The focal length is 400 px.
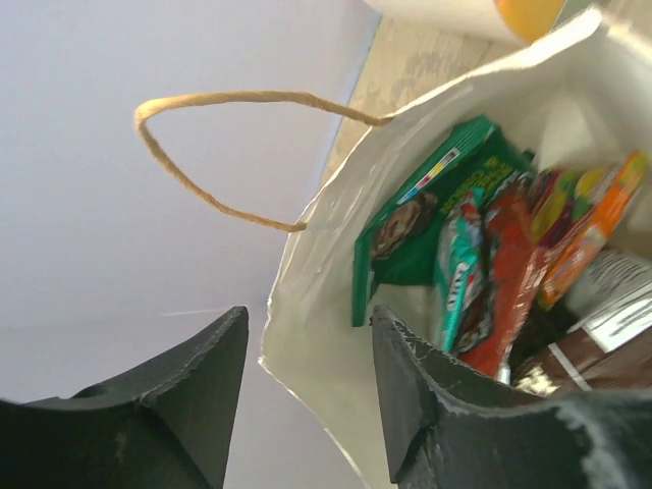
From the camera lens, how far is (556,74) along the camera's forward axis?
28.5cm

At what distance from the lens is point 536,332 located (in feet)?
0.93

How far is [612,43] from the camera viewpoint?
0.497 feet

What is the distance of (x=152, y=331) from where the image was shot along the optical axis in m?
0.57

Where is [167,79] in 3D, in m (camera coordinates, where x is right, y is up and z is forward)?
(-0.186, 0.191, 0.446)

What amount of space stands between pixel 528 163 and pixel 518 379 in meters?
0.26

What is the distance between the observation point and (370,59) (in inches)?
23.28

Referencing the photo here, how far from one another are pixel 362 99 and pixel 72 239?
17.21 inches

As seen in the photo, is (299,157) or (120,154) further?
(299,157)

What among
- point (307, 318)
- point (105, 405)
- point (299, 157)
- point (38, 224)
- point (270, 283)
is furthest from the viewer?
point (270, 283)

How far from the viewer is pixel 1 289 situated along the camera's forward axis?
17.46 inches

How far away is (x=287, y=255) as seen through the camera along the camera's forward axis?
232 mm

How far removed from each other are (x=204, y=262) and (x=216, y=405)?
0.54 metres

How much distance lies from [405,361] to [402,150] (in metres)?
0.19

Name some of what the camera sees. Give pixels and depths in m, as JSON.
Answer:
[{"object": "green packet", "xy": [428, 214], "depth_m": 0.384}, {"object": "red packet", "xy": [509, 275], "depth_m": 0.252}]

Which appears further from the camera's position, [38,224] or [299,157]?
[299,157]

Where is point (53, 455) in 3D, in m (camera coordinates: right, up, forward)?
(-0.032, -0.024, 0.045)

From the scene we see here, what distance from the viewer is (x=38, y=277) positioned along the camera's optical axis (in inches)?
18.20
